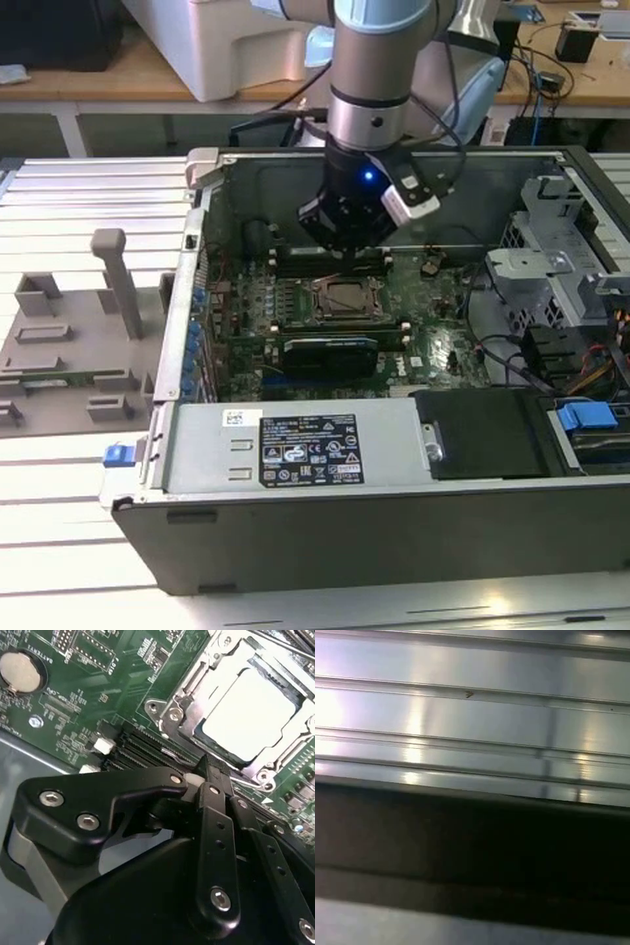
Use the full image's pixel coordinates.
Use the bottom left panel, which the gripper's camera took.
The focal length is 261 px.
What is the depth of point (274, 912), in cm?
7.1
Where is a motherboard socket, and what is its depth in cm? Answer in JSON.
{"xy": [180, 702], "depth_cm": 14.7}
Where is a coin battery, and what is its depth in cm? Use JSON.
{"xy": [19, 670], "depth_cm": 13.5}
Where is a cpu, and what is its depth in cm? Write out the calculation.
Location: (249, 713)
Endpoints: (226, 749), (275, 686)
Size in the image = √((275 - 226)² + (749 - 686)²) = 80 px
Real size ≈ 4.5 cm
Depth = focal length · real size / size in the image = 261 · 4.5 / 80 = 14.7 cm
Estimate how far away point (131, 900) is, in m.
0.06
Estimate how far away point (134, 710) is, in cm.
15.4
